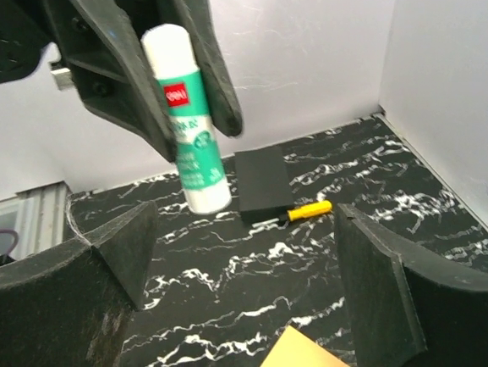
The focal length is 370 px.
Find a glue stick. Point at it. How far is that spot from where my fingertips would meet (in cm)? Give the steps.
Where the fingertips would meet: pixel (243, 211), depth: about 14.9 cm
Glue stick: pixel (166, 40), depth: about 13.4 cm
Forward = object depth - fingertip depth = 13.4 - 14.9 = -1.5 cm
Right of the fingertips: about -2.8 cm
Down from the fingertips: about -6.4 cm
Total distance = sqrt(forward^2 + right^2 + down^2) = sqrt((-1.5)^2 + (-2.8)^2 + (-6.4)^2) = 7.1 cm
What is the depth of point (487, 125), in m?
0.61
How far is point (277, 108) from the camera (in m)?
0.82
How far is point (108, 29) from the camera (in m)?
0.14
